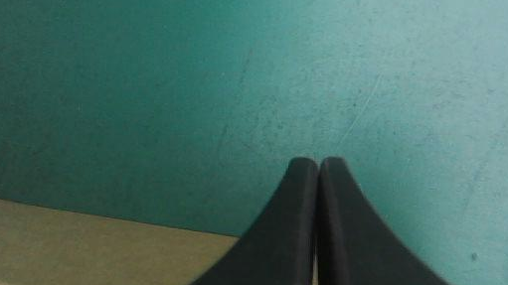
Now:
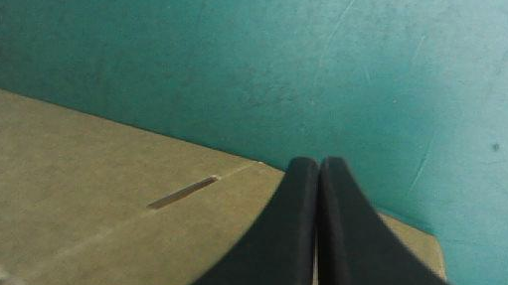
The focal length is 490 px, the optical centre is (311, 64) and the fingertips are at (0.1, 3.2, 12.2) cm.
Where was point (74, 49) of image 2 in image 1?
[109, 170]
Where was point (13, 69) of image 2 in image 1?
[53, 188]
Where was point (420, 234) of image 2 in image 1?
out of view
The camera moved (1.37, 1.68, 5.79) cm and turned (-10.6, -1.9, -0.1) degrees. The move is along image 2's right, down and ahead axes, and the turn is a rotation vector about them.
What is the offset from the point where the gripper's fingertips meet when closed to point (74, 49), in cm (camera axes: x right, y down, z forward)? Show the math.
In image 1: (109, 170)
Lens distortion: small
With the camera's turn undone = (109, 170) rotated by (10.6, 1.9, 0.1) degrees = (132, 77)
Parallax in x = 132 - 74 = 58 px
Pixels from centre = 132 - 311 = -179 px
Depth = (focal length * move right - pixels from centre * move ahead) / parallax = (490 * 1.37 - (-179) * 5.79) / 58 = (671.3 - (-1036.41)) / 58 = 1707.71 / 58 = 29.4 cm
Right of the camera = (x - centre x) * depth / focal length = (74 - 311) * 29.4 / 490 = -14.2 cm
Down from the camera = (y - centre y) * depth / focal length = (49 - 64) * 29.4 / 490 = -0.9 cm
From the fingertips = (right, down, depth) - fingertips = (-14.2, -0.9, 29.4) - (0.1, 3.2, 12.2) = (-14.3, -4.1, 17.2) cm
Would the fingertips close on that exact spot? no
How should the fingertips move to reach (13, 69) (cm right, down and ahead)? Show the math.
In image 1: (53, 188)
Lens distortion: small
With the camera's turn undone = (53, 188) rotated by (10.6, 1.9, 0.1) degrees = (80, 93)
Parallax in x = 80 - 13 = 67 px
Pixels from centre = 80 - 311 = -231 px
Depth = (focal length * move right - pixels from centre * move ahead) / parallax = (490 * 1.37 - (-231) * 5.79) / 67 = (671.3 - (-1337.49)) / 67 = 2008.79 / 67 = 30.0 cm
Right of the camera ≈ -18.0 cm
Down from the camera ≈ 0.3 cm
From the fingertips = (right, down, depth) - fingertips = (-18.0, 0.3, 30.0) - (0.1, 3.2, 12.2) = (-18.1, -2.9, 17.8) cm
Would the fingertips close on that exact spot? no
